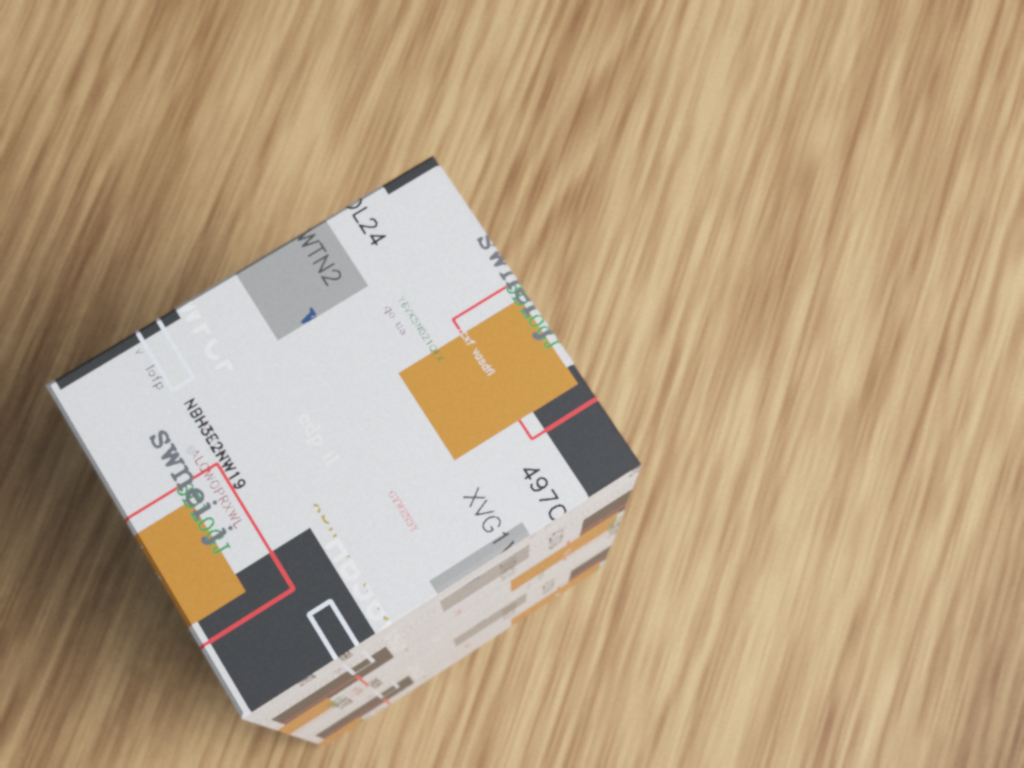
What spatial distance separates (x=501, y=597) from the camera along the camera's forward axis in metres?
0.336

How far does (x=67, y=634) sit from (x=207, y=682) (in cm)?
3.7

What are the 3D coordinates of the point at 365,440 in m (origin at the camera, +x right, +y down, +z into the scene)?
(-0.025, 0.010, 0.283)

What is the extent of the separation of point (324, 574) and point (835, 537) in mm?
171

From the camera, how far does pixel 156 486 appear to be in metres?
0.281

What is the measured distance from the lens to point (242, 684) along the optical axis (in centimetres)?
27.3

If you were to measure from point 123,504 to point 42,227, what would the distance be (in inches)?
6.62

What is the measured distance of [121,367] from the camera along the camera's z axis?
0.287 metres

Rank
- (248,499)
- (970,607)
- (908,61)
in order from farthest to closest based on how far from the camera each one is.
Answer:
1. (908,61)
2. (970,607)
3. (248,499)

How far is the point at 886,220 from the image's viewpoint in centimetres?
42.7

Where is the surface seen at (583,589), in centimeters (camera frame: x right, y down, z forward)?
(1.8, 5.1, 40.3)

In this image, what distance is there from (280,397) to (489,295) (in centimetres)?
4.1

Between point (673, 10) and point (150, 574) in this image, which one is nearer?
point (150, 574)

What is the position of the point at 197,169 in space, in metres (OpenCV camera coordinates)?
(-0.083, -0.057, 0.431)

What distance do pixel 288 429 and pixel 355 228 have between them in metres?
0.039

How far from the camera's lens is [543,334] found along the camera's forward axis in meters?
0.288

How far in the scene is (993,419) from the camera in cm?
41.4

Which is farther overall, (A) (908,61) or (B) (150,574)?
(A) (908,61)

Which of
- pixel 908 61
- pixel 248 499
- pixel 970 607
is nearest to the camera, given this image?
pixel 248 499

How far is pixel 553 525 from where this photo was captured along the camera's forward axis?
0.939 ft

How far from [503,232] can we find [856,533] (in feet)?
0.388

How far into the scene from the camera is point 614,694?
1.301 feet
